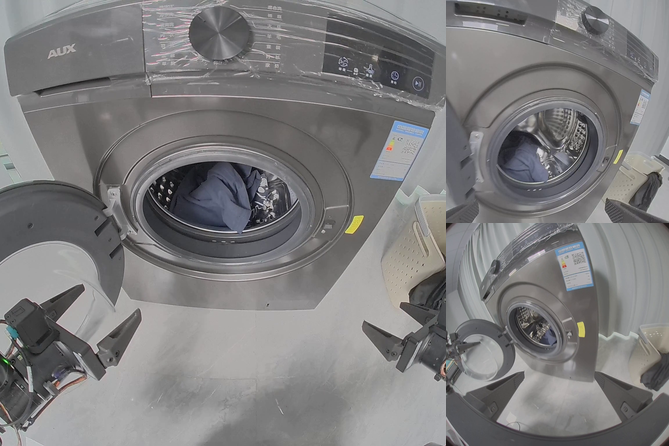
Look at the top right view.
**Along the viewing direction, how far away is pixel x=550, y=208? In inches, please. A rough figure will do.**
Somewhere near 15 inches.

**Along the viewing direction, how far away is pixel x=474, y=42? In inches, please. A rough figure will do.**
Somewhere near 7 inches.

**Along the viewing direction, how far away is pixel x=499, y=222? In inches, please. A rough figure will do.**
Somewhere near 12 inches.

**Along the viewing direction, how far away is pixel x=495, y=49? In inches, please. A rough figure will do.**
Somewhere near 8 inches.

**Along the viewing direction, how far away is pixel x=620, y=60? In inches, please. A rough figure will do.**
Somewhere near 12 inches.

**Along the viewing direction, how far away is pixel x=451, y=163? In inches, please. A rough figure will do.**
Somewhere near 6 inches.

